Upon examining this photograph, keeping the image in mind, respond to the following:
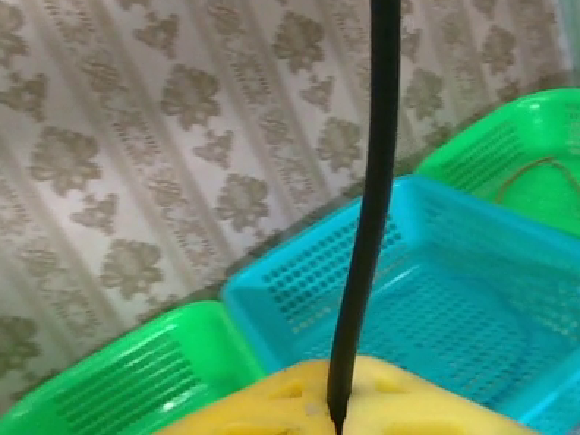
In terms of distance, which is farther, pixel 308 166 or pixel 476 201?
pixel 308 166

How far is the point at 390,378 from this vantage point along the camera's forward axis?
85 millimetres

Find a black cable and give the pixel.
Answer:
(372,122)

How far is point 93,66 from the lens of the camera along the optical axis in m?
0.564

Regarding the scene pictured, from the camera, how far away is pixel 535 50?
80.4 centimetres

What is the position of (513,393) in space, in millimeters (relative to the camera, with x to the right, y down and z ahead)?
(190, 150, 482)

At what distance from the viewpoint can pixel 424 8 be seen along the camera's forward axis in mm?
705

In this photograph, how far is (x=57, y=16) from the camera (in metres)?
0.540

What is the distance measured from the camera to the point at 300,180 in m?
0.693

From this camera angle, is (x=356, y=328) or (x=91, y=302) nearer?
(x=356, y=328)

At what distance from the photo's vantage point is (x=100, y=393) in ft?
2.043

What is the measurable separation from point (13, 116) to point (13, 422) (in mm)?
298

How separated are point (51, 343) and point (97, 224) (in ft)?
0.436

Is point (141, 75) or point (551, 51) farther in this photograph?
point (551, 51)

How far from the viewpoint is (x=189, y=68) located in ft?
1.978

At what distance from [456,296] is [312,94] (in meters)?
0.284

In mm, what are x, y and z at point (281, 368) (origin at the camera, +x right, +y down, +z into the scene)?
(-6, 123, 478)

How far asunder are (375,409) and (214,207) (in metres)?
0.589
